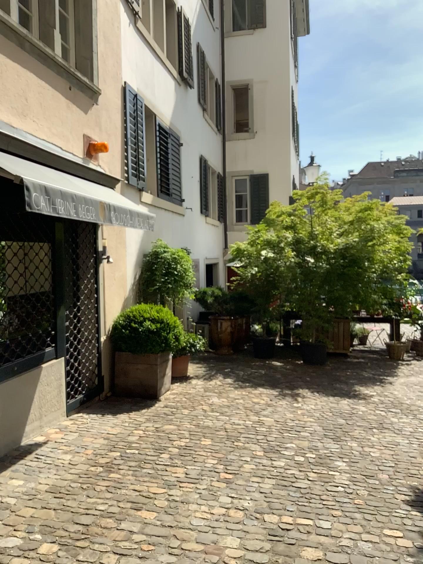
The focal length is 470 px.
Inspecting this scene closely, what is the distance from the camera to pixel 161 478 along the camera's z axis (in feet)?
11.3

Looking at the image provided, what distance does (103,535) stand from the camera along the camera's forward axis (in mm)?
2676

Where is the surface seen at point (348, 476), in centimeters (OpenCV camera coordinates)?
(105, 151, 365)

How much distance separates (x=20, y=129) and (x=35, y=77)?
0.71 meters

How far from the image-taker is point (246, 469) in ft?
12.1

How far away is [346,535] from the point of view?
2764 millimetres

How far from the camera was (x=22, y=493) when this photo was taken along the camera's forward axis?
3.20m

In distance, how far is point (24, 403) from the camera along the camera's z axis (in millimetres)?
4168

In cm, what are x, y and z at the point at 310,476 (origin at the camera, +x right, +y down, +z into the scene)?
(75, 150, 361)

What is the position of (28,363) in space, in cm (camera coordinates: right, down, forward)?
(-168, 76, 432)

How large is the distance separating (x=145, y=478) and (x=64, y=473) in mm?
619

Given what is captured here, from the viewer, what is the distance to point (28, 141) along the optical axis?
13.3 feet

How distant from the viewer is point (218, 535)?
8.89 feet

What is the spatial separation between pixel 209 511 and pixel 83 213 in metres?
2.43

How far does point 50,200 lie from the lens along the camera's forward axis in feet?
11.0
